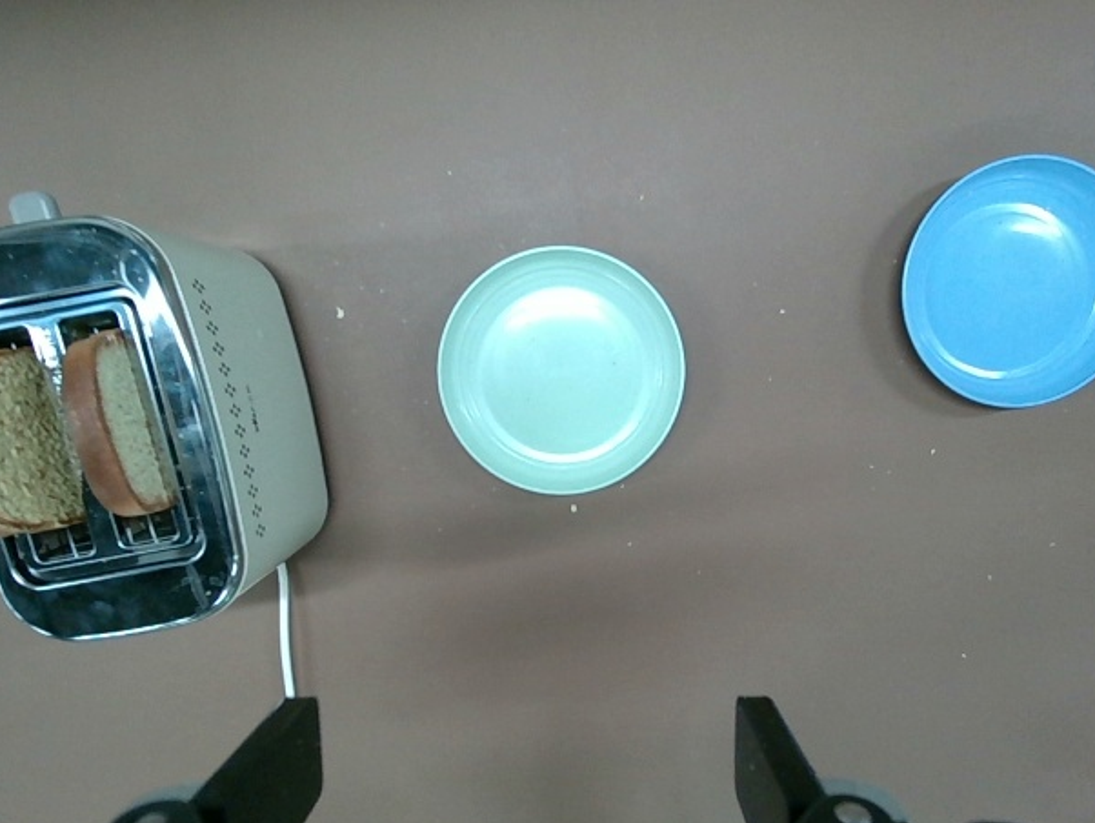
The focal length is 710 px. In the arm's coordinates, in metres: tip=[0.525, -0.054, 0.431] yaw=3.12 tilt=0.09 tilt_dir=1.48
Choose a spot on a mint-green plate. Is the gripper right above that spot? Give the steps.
Mint-green plate: at (562, 372)
Spot straight below the gripper: (566, 427)
Offset right in the image ≈ -0.002 m
Offset up in the image ≈ 0.046 m
Image right, in the arm's axes = (cos(yaw), sin(yaw)) = (cos(3.12), sin(3.12)) = (-1.000, 0.022)
Image up, in the arm's axes = (-sin(yaw), cos(yaw)) = (-0.022, -1.000)
Move = offset right · image right + offset up · image up = -0.002 · (-1.000, 0.022) + 0.046 · (-0.022, -1.000) = (0.001, -0.046) m
Target = tip + move = (0.525, -0.054) + (0.001, -0.046) = (0.526, -0.100) m
Distance to move = √(0.001² + (-0.046)²) = 0.046 m
Lined up (within 0.02 m)? 0.046 ≥ 0.02, so no
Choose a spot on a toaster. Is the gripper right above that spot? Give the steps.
Toaster: at (199, 310)
Spot straight below the gripper: (566, 427)
Offset right in the image ≈ -0.220 m
Offset up in the image ≈ 0.099 m
Image right, in the arm's axes = (cos(yaw), sin(yaw)) = (cos(3.12), sin(3.12)) = (-1.000, 0.022)
Image up, in the arm's axes = (-sin(yaw), cos(yaw)) = (-0.022, -1.000)
Move = offset right · image right + offset up · image up = -0.220 · (-1.000, 0.022) + 0.099 · (-0.022, -1.000) = (0.218, -0.104) m
Target = tip + move = (0.525, -0.054) + (0.218, -0.104) = (0.743, -0.158) m
Distance to move = √(0.218² + (-0.104)²) = 0.242 m
Lined up (within 0.02 m)? 0.242 ≥ 0.02, so no
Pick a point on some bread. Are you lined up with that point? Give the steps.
Bread: at (119, 445)
Spot straight below the gripper: (566, 427)
Offset right in the image ≈ -0.241 m
Offset up in the image ≈ 0.027 m, ignoring height (the point only appears below the landing spot because of the viewpoint)
Image right, in the arm's axes = (cos(yaw), sin(yaw)) = (cos(3.12), sin(3.12)) = (-1.000, 0.022)
Image up, in the arm's axes = (-sin(yaw), cos(yaw)) = (-0.022, -1.000)
Move = offset right · image right + offset up · image up = -0.241 · (-1.000, 0.022) + 0.027 · (-0.022, -1.000) = (0.240, -0.032) m
Target = tip + move = (0.525, -0.054) + (0.240, -0.032) = (0.765, -0.086) m
Distance to move = √(0.240² + (-0.032)²) = 0.242 m
Lined up (within 0.02 m)? 0.242 ≥ 0.02, so no
